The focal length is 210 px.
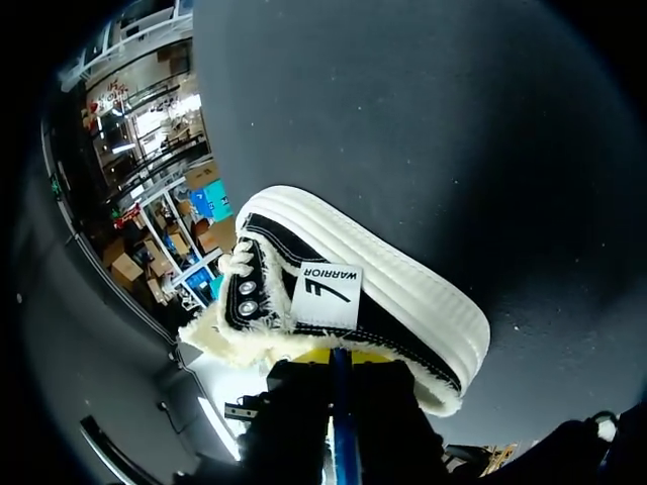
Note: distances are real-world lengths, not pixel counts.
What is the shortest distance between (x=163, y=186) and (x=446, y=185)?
8.608 ft

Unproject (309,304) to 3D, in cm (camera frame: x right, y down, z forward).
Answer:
(-1.3, 2.2, 9.9)

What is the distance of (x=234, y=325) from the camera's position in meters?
0.09

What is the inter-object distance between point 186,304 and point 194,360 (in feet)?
3.24

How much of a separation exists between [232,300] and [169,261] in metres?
2.79

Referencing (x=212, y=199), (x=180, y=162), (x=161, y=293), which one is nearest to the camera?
(x=212, y=199)

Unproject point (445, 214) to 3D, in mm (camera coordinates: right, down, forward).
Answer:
(49, -20, 87)

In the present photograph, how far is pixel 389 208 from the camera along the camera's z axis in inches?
4.40

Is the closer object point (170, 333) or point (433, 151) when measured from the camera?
point (433, 151)

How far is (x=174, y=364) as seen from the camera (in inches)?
100.81

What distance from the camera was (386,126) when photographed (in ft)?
0.27

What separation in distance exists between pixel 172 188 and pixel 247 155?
7.653ft

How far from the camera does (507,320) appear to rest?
83 millimetres

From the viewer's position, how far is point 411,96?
0.06 meters

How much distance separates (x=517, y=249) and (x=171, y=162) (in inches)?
103.75

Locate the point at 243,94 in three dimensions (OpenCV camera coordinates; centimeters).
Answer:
(-9.5, -16.4, 15.0)

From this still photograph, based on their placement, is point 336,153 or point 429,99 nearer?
point 429,99

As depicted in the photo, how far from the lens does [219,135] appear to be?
0.27 metres

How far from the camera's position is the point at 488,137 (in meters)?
0.05

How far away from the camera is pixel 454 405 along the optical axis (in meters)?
0.07

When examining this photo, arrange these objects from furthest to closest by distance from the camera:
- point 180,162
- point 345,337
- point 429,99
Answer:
point 180,162 > point 345,337 > point 429,99

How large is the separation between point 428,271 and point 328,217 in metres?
0.07

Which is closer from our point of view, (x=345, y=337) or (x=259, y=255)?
(x=345, y=337)
